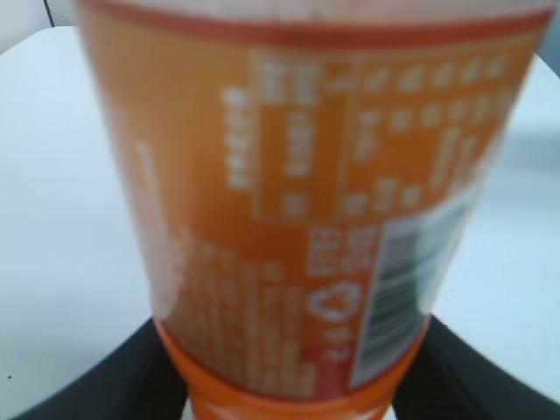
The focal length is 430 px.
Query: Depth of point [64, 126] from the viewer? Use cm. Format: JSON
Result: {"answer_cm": 33.5}
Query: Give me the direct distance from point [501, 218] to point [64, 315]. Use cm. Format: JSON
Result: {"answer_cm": 24.7}
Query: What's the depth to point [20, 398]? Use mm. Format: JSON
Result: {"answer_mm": 174}
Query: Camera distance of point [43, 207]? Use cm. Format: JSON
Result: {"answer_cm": 26.2}
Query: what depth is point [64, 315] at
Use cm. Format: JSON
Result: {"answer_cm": 20.5}
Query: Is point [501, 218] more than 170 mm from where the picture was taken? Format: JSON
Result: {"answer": true}
